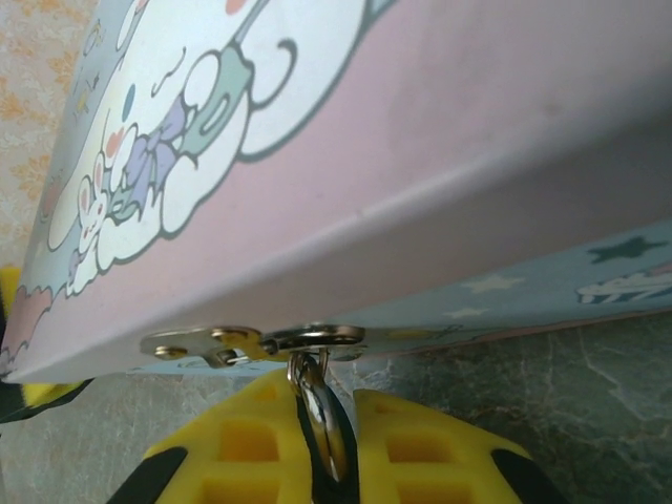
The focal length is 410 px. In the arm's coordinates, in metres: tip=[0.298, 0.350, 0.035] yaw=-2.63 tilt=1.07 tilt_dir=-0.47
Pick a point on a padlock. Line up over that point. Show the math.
Padlock: pixel (326, 420)
Spot straight below the gripper: (341, 402)
Offset right in the image ≈ 0.015 m, ignoring height (the point only appears left of the landing spot because of the viewpoint)
Offset up in the image ≈ -0.002 m
Image right, in the arm's axes = (cos(yaw), sin(yaw)) = (cos(-2.63), sin(-2.63)) = (-0.872, -0.490)
Image up, in the arm's axes = (-sin(yaw), cos(yaw)) = (0.490, -0.872)
Move = offset right × image right + offset up × image up = 0.015 × (-0.872, -0.490) + (-0.002) × (0.490, -0.872) = (-0.014, -0.006) m
New position = tip + move = (0.298, 0.350) + (-0.014, -0.006) = (0.284, 0.344) m
Distance to move = √((-0.014)² + (-0.006)²) = 0.015 m
Lined up before moving (within 0.02 m)? 0.015 < 0.02, so yes
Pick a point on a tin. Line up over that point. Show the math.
Tin: pixel (420, 158)
Spot straight below the gripper: (341, 402)
Offset right in the image ≈ 0.056 m
Offset up in the image ≈ 0.018 m
Image right, in the arm's axes = (cos(yaw), sin(yaw)) = (cos(-2.63), sin(-2.63)) = (-0.872, -0.490)
Image up, in the arm's axes = (-sin(yaw), cos(yaw)) = (0.490, -0.872)
Move = offset right × image right + offset up × image up = 0.056 × (-0.872, -0.490) + 0.018 × (0.490, -0.872) = (-0.040, -0.043) m
New position = tip + move = (0.298, 0.350) + (-0.040, -0.043) = (0.258, 0.307) m
Distance to move = √((-0.040)² + (-0.043)²) = 0.059 m
Lined up before moving (within 0.02 m)? 0.059 ≥ 0.02, so no
